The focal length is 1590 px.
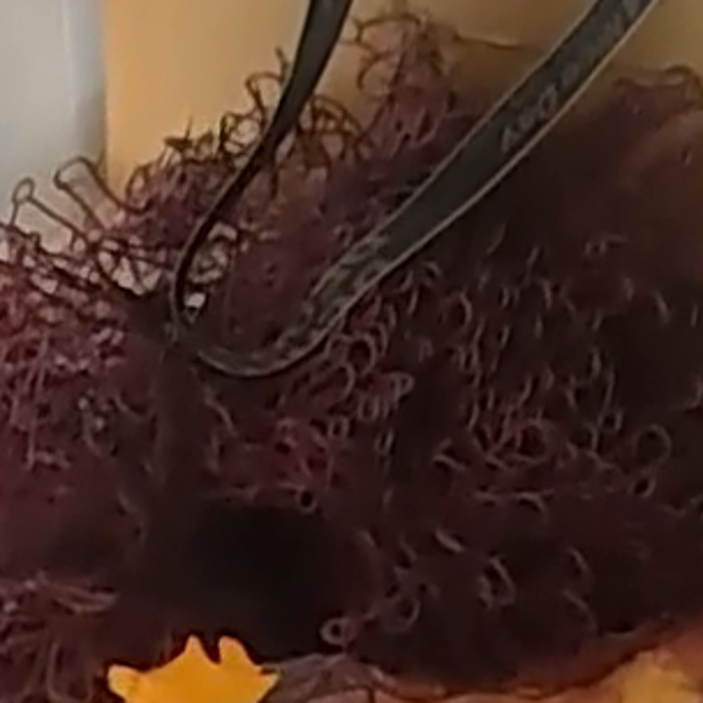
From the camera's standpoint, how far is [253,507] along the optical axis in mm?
1036

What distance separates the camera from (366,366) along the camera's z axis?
102.9 centimetres

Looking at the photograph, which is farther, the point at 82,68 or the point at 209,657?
the point at 82,68

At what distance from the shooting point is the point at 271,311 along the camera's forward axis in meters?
1.139

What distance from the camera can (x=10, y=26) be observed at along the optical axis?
141.0 centimetres

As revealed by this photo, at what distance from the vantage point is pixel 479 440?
1.039 meters

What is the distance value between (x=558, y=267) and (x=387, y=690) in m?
0.305

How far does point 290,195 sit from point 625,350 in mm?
279

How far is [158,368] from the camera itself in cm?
110.4

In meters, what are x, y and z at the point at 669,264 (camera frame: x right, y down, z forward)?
(0.215, -0.059, 1.067)

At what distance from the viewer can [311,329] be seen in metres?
1.072

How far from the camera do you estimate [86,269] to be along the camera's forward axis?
1096mm

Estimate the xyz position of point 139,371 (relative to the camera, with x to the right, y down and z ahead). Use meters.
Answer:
(-0.147, 0.013, 1.110)

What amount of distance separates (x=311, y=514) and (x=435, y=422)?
0.106 meters

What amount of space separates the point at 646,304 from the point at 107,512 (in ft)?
1.266

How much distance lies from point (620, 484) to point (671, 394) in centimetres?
13.4

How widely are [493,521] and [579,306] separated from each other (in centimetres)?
20.6

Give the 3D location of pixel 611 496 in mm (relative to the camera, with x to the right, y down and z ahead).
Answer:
(159, 88, 974)

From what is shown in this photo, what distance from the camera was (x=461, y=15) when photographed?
1130 millimetres

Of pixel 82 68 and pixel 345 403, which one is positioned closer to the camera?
pixel 345 403
